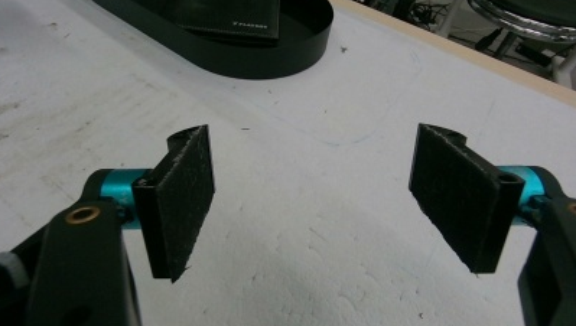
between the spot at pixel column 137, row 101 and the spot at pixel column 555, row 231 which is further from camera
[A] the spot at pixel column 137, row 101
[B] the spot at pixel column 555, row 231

A

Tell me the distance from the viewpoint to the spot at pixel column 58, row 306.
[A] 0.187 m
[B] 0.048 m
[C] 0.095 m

B

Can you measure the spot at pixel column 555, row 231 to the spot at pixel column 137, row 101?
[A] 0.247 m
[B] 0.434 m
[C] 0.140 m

A

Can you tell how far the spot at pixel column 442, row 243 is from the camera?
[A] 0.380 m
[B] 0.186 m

B

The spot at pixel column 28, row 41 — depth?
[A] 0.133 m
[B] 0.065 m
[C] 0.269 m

C

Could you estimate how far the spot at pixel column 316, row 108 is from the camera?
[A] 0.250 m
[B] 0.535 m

A

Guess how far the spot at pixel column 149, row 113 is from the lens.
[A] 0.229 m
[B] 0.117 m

A

